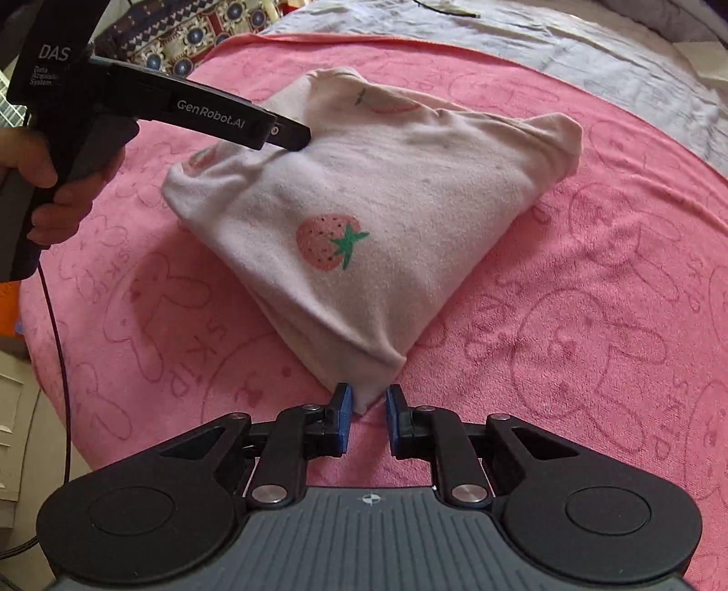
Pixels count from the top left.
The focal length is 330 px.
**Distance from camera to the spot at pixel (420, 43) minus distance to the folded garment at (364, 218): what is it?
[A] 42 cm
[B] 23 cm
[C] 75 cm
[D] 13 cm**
[D] 13 cm

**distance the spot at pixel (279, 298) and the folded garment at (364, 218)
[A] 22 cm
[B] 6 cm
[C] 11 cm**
[B] 6 cm

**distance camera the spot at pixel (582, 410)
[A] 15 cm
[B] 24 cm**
[A] 15 cm

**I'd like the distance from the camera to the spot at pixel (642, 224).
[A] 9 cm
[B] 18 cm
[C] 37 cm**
[B] 18 cm

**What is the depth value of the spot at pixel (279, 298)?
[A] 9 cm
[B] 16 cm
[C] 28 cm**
[B] 16 cm

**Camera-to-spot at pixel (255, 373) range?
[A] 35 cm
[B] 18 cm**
[B] 18 cm

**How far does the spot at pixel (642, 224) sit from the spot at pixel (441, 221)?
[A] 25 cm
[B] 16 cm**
[B] 16 cm

